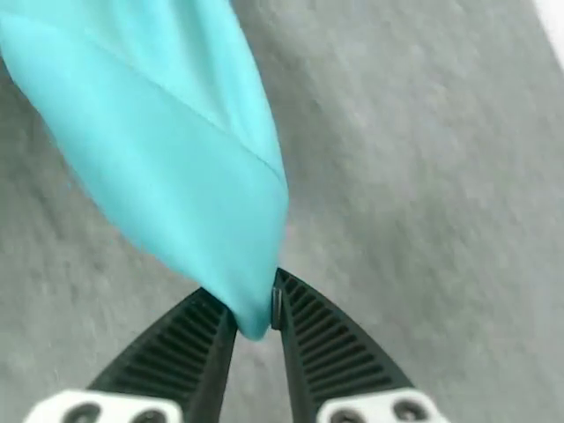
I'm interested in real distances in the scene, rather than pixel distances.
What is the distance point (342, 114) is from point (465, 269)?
0.480ft

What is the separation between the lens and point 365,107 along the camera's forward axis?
264 millimetres

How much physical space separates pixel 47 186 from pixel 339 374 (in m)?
0.21

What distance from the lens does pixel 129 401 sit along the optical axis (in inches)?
2.92

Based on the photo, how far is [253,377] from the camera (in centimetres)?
26.5

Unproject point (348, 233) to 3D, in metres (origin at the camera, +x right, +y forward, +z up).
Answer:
(0.039, 0.270, -0.015)

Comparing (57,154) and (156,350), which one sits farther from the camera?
(57,154)

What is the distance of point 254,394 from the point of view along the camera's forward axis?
0.875 feet

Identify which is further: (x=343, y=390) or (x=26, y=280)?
(x=26, y=280)

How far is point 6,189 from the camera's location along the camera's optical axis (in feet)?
0.73

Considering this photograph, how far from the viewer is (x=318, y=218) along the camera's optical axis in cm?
26.4

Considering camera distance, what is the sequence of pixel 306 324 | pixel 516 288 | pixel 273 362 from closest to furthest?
pixel 306 324 → pixel 273 362 → pixel 516 288

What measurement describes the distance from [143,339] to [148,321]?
166 mm

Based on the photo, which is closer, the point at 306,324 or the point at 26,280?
the point at 306,324

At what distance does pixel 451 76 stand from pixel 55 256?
10.98 inches

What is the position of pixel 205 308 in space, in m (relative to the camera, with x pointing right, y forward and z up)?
(-0.023, 0.109, -0.027)

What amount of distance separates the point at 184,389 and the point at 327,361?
0.03 m

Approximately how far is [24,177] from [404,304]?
0.832ft

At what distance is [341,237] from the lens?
0.27 m

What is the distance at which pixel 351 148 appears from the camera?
0.27 metres

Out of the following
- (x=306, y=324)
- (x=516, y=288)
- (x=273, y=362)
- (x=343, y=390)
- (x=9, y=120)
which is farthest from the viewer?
(x=516, y=288)

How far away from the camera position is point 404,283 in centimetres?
28.4

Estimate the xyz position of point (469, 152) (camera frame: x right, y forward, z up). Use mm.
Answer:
(127, 285, 43)
